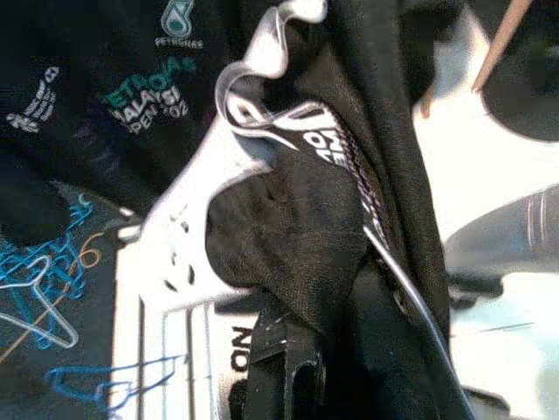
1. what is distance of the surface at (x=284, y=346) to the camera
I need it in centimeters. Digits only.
6.8
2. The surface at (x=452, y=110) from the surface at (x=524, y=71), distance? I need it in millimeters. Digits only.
229
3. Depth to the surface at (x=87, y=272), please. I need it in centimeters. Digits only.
92.8
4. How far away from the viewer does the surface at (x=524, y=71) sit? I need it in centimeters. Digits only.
97.9
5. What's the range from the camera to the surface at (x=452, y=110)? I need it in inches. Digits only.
38.4
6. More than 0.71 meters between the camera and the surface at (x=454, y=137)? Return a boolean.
true
